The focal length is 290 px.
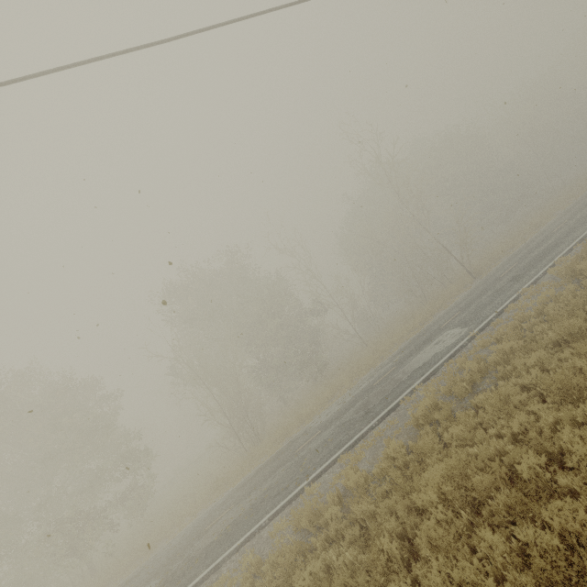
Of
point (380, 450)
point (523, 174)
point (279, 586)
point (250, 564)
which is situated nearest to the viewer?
point (279, 586)

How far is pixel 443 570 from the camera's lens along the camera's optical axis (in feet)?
13.7

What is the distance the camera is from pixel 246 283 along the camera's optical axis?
101ft

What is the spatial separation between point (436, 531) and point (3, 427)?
26.4 metres

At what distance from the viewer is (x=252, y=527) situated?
32.7ft

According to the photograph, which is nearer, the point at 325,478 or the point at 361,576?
the point at 361,576

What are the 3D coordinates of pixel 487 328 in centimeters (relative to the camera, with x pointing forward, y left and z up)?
(1194, -789, -144)

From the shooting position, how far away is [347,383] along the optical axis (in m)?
19.9

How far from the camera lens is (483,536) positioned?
4.23 metres

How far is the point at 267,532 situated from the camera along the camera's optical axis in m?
9.30

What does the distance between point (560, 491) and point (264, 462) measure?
1489 cm

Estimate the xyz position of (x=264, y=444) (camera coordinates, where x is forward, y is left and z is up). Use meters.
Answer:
(20.30, 2.00, -10.43)

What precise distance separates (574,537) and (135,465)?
25246mm

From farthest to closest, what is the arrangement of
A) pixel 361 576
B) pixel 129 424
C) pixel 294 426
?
1. pixel 129 424
2. pixel 294 426
3. pixel 361 576

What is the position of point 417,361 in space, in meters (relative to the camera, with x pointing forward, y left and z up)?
(13.55, -5.74, -3.15)

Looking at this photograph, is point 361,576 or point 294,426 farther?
point 294,426

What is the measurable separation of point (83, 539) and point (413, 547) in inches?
829

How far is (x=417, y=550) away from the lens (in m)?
5.20

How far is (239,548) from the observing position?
947 cm

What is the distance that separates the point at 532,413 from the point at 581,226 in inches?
584

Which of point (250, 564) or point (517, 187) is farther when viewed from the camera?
point (517, 187)
